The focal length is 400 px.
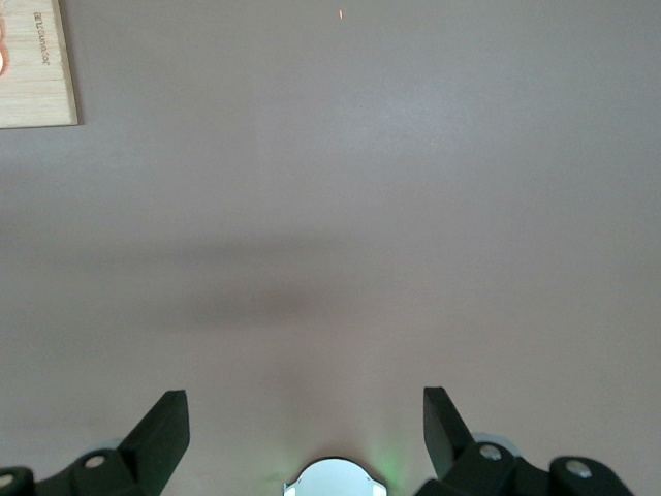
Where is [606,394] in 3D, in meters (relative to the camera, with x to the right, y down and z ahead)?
(0.474, 0.250, 0.685)

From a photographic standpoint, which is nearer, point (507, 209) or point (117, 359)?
point (507, 209)

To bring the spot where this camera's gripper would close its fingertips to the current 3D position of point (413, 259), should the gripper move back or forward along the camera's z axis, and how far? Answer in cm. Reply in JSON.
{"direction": "forward", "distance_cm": 48.6}

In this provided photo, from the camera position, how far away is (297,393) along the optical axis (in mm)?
707

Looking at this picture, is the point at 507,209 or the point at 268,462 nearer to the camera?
the point at 507,209

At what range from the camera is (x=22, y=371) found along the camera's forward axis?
0.716m

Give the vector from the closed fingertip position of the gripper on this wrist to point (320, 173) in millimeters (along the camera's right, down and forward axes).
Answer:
(-9, -179, 463)

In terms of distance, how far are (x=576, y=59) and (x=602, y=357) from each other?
480 millimetres

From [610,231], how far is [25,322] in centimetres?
99.6

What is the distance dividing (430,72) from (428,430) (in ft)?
1.852

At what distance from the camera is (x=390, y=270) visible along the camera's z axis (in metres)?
0.655

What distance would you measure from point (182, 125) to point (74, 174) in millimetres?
197

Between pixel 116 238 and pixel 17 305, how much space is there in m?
0.224

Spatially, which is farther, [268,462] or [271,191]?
[268,462]

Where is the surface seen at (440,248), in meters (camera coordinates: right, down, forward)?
(0.173, -0.002, 0.644)

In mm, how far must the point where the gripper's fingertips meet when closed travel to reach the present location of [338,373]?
556

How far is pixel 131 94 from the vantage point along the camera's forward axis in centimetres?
61.2

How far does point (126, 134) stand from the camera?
625 millimetres

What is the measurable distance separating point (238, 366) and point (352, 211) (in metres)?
0.337

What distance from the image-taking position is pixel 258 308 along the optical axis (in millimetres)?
677

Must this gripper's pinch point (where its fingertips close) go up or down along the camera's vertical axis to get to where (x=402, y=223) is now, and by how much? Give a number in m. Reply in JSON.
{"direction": "up", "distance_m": 0.101}

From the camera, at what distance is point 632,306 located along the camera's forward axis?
0.651m

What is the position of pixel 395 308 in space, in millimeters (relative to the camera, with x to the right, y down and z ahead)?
(103, 98, 668)

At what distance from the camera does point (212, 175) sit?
0.633m

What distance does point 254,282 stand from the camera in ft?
2.190
